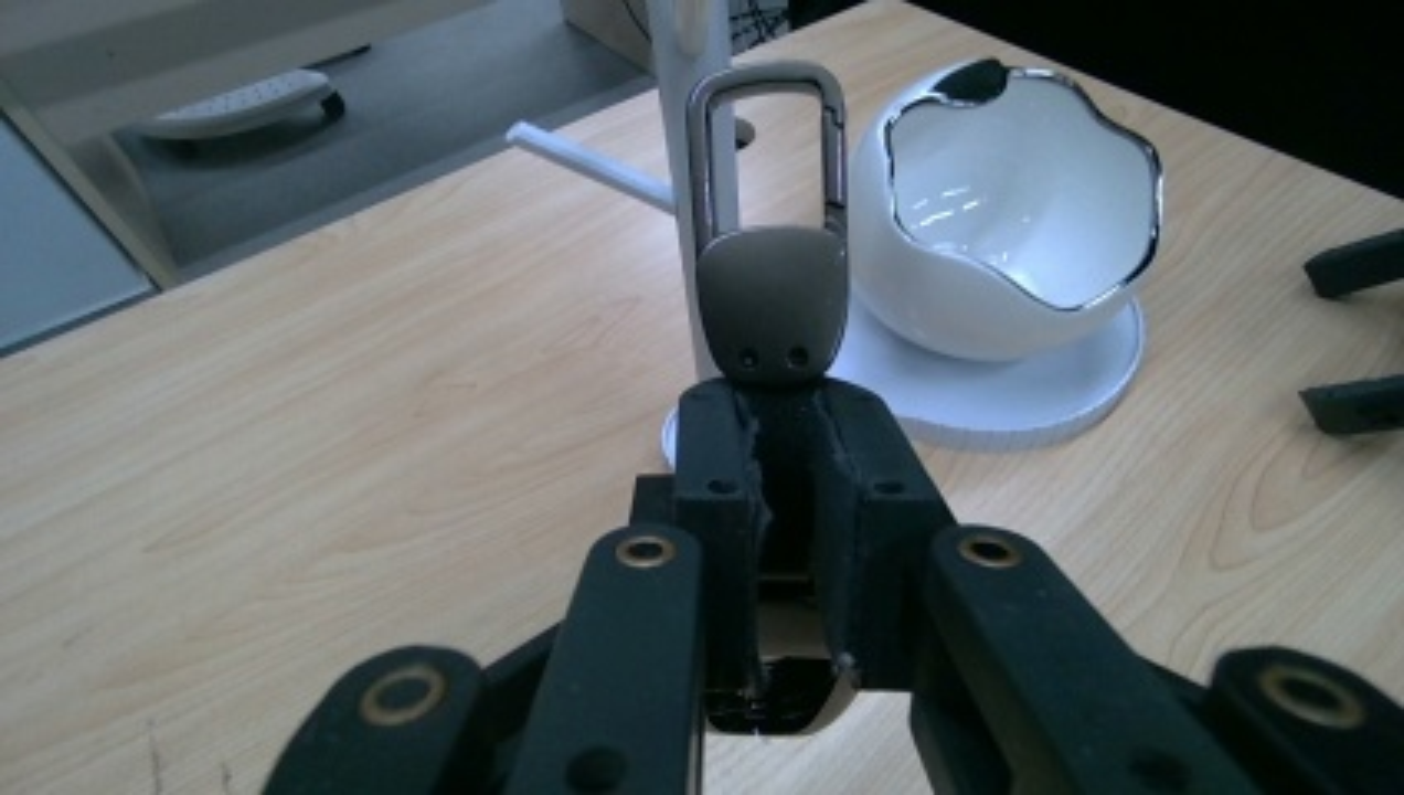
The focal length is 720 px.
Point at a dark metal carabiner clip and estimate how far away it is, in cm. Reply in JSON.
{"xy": [769, 250], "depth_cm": 11.0}
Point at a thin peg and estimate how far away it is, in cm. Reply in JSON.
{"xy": [581, 157], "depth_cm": 20.5}
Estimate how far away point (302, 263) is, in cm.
43.3
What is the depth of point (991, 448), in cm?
31.7
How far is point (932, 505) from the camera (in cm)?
8.0
